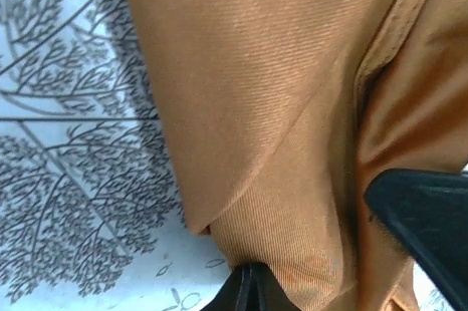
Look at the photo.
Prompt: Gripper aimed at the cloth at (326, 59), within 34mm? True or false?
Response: false

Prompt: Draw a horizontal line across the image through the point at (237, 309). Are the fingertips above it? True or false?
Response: true

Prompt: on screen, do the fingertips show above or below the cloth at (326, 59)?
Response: below

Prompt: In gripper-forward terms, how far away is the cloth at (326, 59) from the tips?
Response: 1.4cm

